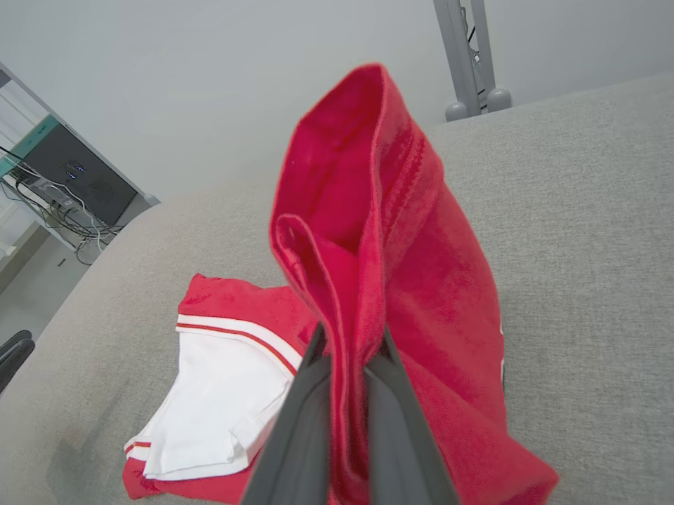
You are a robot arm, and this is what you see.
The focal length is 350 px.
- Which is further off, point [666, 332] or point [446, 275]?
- Of point [666, 332] and point [446, 275], the one sitting further away is point [666, 332].
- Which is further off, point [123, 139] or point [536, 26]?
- Of point [123, 139] and point [536, 26], the one sitting further away is point [123, 139].
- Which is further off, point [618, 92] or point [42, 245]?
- Of point [618, 92] and point [42, 245], the one sitting further away is point [42, 245].
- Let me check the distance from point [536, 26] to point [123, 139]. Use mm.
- The real-world distance between point [536, 26] and point [123, 139] is approximately 951 millimetres.
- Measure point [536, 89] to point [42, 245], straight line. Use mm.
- Point [536, 89] and point [42, 245] sit about 2388 millimetres from each other.
